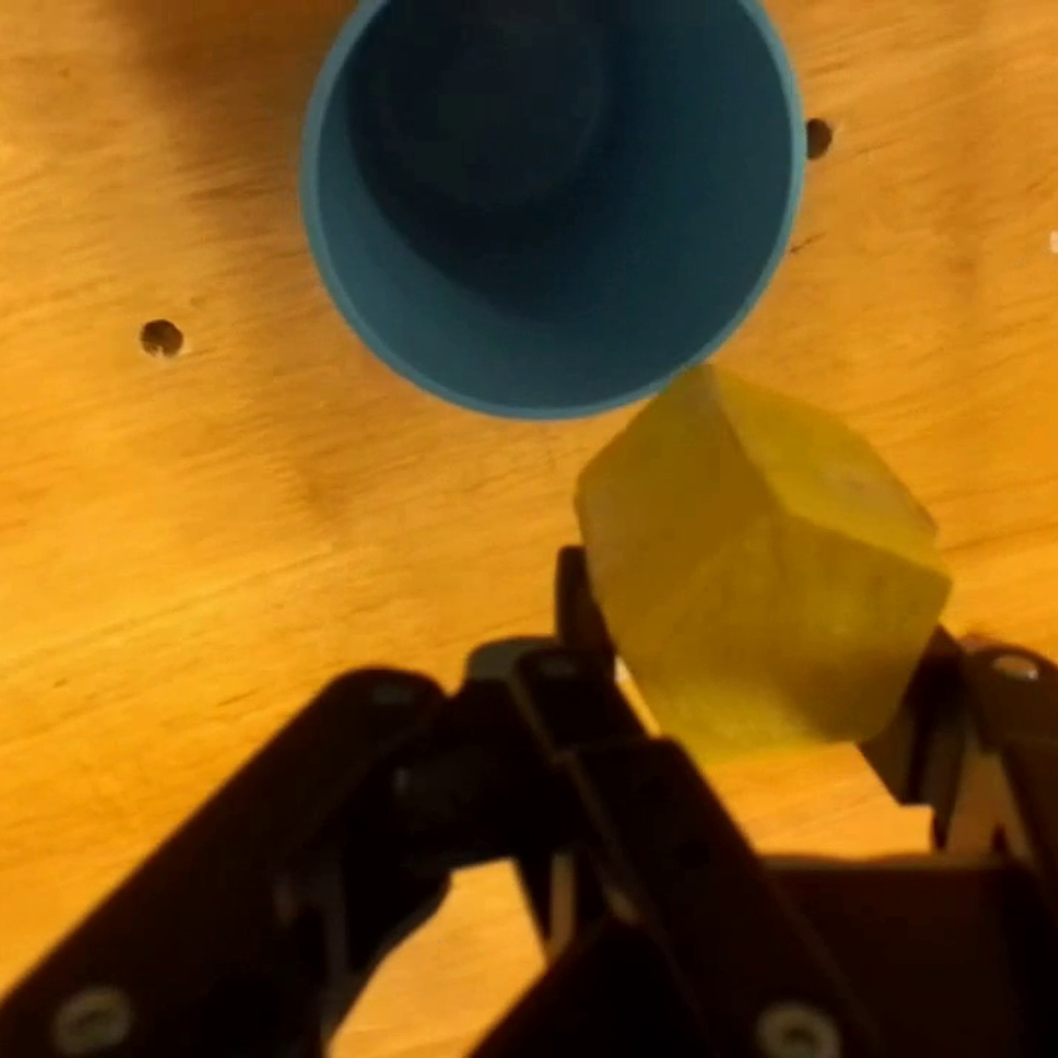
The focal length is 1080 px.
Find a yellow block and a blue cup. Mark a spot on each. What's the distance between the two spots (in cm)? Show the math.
Yellow block: pixel (770, 578), depth ≈ 12.5 cm
Blue cup: pixel (554, 141), depth ≈ 24.4 cm
Offset across the image ≈ 9.6 cm
Depth offset = 24.4 - 12.5 = 11.9 cm
Straight-line distance = sqrt(offset across the image^2 + depth offset^2) = sqrt(9.6^2 + 11.9^2) = 15.3 cm
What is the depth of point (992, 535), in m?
0.326
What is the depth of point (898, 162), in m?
0.261
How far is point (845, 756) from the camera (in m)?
0.368
